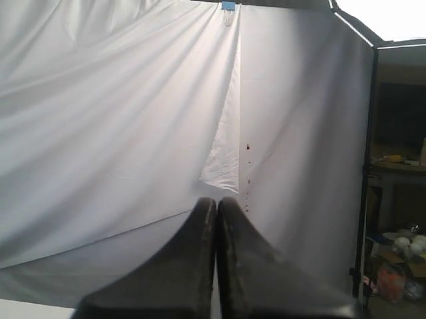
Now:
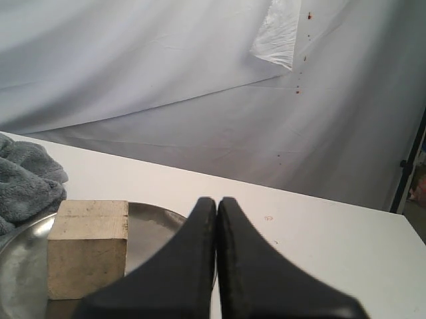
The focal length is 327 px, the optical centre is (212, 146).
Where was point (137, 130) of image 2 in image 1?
[92, 262]
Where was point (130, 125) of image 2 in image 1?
[85, 257]
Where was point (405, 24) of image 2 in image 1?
[326, 149]
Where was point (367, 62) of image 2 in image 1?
[302, 182]
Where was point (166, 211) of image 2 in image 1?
out of view
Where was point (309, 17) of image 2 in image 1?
[248, 148]
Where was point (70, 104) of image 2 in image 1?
[22, 241]
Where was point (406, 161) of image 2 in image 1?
[354, 268]
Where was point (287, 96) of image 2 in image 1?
hidden
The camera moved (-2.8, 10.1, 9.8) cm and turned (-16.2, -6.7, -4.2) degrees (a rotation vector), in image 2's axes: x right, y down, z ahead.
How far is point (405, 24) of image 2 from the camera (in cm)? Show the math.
Match in image 1: (326, 149)
Lens distortion: small
Corrected for the turn = (326, 149) rotated by (16.2, 6.7, 4.2) degrees = (379, 63)
Disparity in y = 63 - 24 = 39 px
Pixels from centre = 63 - 146 = -83 px
Depth = (focal length * move down - pixels from centre * move ahead) / disparity = (327 * 10.1 - (-83) * 9.8) / 39 = (3302.7 - (-813.4)) / 39 = 4116.1 / 39 = 105.5 cm
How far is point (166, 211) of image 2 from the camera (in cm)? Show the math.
Match in image 1: out of view, so can't triangulate
Estimated depth ≈ 53.2 cm
